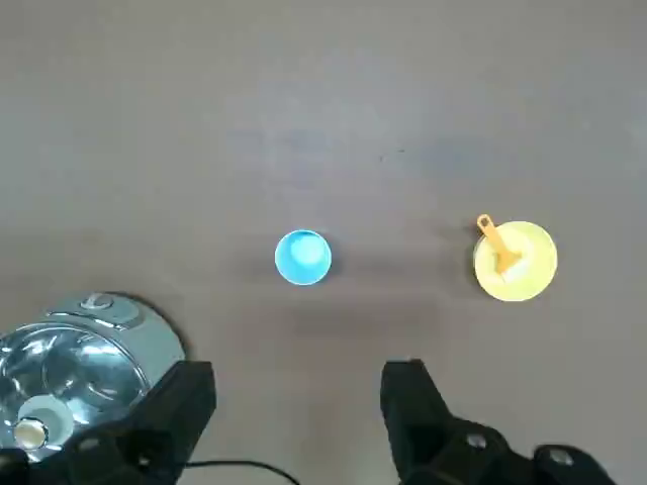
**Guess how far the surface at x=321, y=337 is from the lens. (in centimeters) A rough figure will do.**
The distance between the lens and the surface at x=321, y=337 is 63 centimeters.

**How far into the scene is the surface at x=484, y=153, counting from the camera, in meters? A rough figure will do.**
In this image, the depth of the surface at x=484, y=153 is roughly 0.58 meters.

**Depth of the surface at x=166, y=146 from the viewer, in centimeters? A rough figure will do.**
The surface at x=166, y=146 lies at roughly 59 centimeters from the camera.

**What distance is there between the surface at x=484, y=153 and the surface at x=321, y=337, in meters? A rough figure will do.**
The distance of the surface at x=484, y=153 from the surface at x=321, y=337 is about 0.38 meters.

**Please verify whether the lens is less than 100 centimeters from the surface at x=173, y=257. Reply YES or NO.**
YES

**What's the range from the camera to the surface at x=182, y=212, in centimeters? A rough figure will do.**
Along the camera's viewing axis, the surface at x=182, y=212 is 61 centimeters out.

